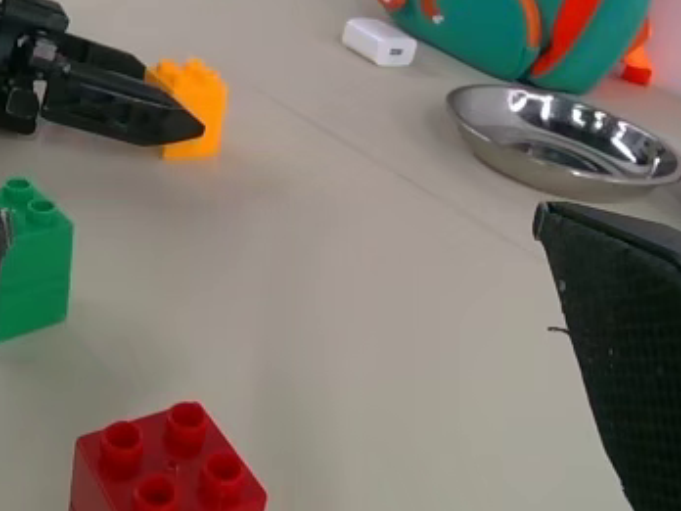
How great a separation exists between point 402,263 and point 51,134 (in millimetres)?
187

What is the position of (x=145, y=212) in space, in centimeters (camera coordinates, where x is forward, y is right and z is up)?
(33.1, -8.6, 1.9)

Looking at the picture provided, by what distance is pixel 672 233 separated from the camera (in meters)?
0.088

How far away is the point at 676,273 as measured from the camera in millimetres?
79

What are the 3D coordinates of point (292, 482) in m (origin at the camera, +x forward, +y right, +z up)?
(0.224, -0.014, -0.064)

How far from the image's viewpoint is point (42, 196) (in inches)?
9.72

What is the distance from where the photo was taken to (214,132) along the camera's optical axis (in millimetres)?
390

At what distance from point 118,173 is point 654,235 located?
30.3 centimetres

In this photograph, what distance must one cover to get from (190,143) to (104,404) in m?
0.183

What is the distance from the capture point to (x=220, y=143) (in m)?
0.411

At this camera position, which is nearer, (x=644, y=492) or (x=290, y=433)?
(x=644, y=492)

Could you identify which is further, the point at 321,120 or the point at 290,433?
the point at 321,120

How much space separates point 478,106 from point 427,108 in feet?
0.115

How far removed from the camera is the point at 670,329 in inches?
3.15

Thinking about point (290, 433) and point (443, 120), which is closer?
point (290, 433)

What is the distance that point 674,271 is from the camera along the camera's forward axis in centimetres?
8.0

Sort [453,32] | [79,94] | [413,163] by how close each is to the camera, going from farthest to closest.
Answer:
[453,32]
[413,163]
[79,94]

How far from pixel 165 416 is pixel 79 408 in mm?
59

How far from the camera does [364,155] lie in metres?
0.444

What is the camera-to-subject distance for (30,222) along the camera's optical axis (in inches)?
9.27

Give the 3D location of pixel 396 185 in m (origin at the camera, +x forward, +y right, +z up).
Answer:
(0.418, 0.029, 0.038)

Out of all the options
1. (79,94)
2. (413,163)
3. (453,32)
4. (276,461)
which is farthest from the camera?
(453,32)

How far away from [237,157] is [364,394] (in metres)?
0.179
